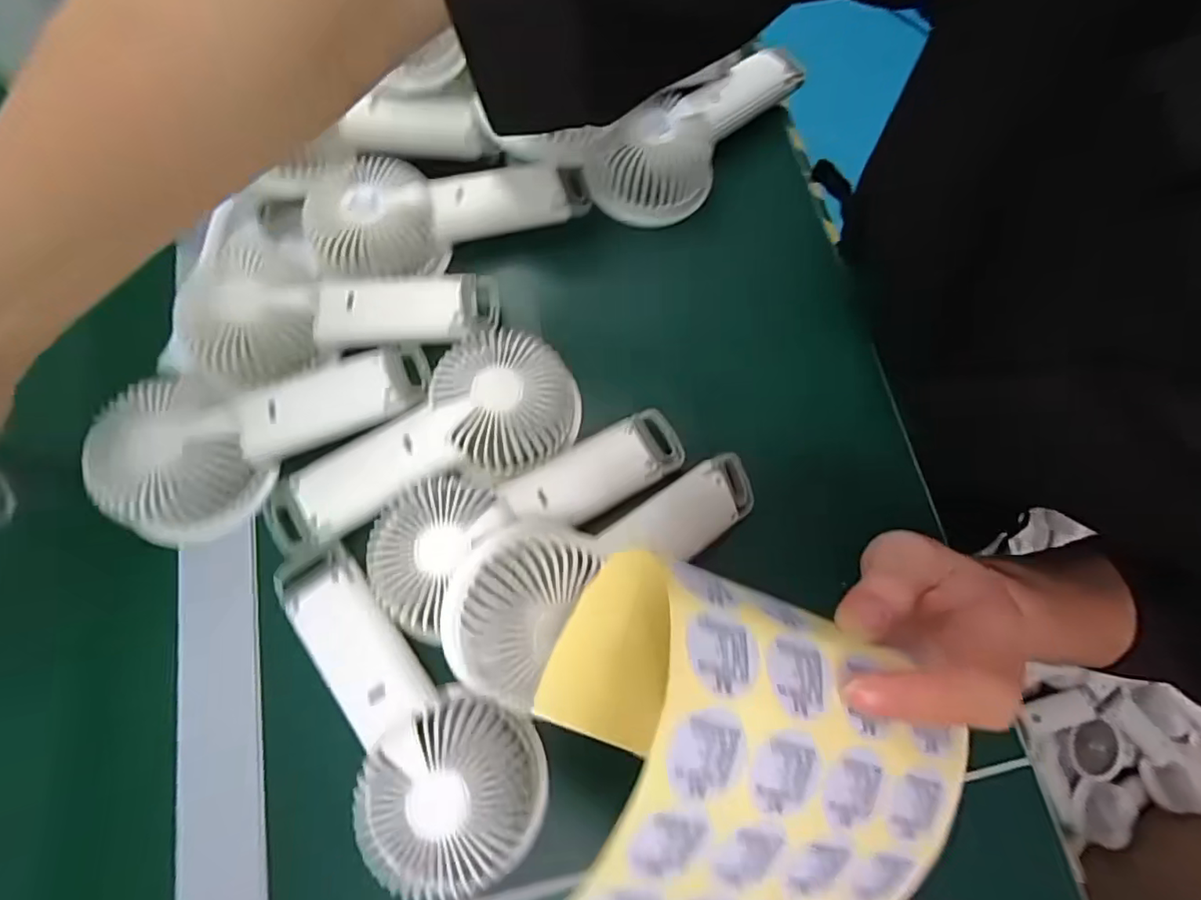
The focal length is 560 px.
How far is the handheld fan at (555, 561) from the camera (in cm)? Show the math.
Endpoints: (468, 689), (728, 453)
Actual span ~ 18.2 cm
Span in pixels = sqrt((728 - 468)**2 + (689 - 453)**2) = 351 px
Distance from the camera = focal length * actual span / span in pixels = 560 * 18.2 / 351 = 29.0 cm
